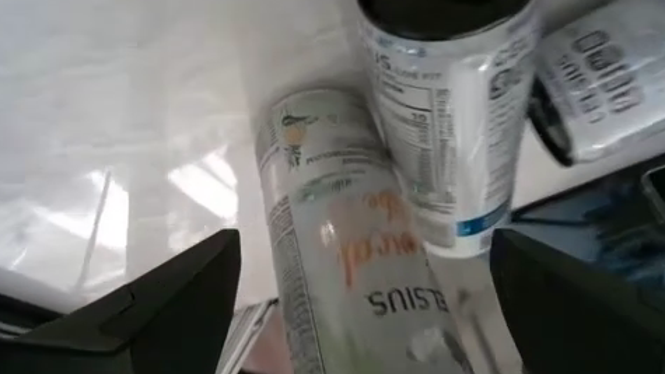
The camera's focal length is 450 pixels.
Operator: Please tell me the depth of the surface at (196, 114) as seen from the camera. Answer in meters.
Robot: 0.181 m.
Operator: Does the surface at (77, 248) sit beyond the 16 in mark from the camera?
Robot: No.
